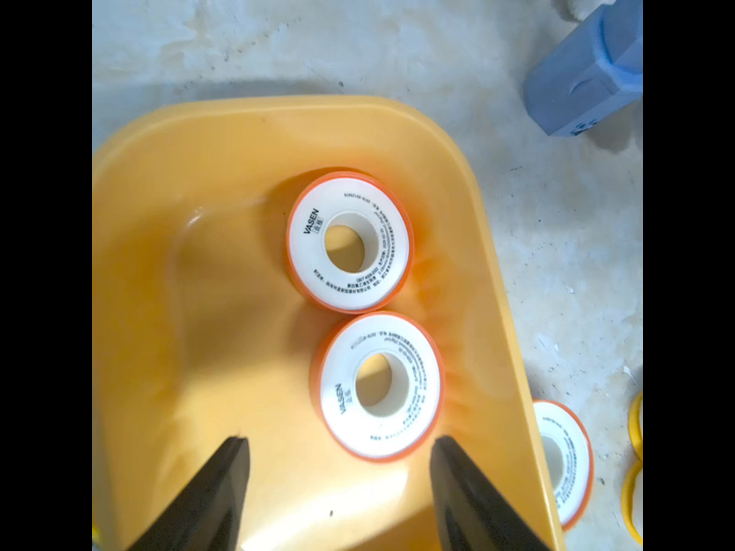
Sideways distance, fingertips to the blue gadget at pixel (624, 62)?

Right: 17.4 centimetres

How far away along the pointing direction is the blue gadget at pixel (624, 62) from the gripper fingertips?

16.5 centimetres

